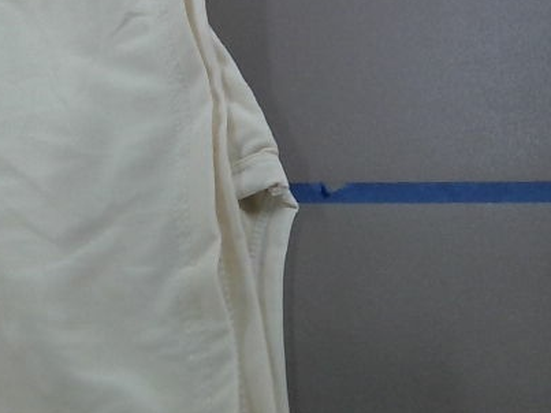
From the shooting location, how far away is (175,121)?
301mm

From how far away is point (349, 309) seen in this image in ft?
0.865

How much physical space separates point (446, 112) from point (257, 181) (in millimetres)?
94

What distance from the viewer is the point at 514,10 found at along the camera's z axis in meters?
0.303

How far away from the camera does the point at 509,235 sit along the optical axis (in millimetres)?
265

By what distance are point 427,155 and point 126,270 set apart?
0.465 feet

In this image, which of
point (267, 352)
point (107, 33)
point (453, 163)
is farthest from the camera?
point (107, 33)

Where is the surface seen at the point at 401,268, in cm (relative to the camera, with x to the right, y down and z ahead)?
(5.3, 2.6, 26.6)

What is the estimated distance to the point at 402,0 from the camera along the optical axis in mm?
314

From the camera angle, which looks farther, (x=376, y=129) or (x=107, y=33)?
(x=107, y=33)

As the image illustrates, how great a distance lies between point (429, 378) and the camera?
0.250 meters

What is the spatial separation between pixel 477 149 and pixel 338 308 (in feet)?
0.313

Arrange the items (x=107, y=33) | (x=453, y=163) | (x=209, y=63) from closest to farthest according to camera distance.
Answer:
1. (x=453, y=163)
2. (x=209, y=63)
3. (x=107, y=33)

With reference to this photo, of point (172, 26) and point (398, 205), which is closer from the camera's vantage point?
point (398, 205)

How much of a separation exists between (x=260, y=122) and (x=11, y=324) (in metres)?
0.135

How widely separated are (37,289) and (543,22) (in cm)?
26.4

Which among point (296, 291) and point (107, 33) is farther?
point (107, 33)

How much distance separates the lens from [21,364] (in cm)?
26.4

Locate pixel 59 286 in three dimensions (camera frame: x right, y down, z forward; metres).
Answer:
(-0.091, 0.034, 0.276)

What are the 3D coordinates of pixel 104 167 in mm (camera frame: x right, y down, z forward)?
(-79, -18, 299)

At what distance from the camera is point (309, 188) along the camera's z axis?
28.6 centimetres

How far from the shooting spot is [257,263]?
0.274m

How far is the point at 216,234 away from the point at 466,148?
0.118 metres
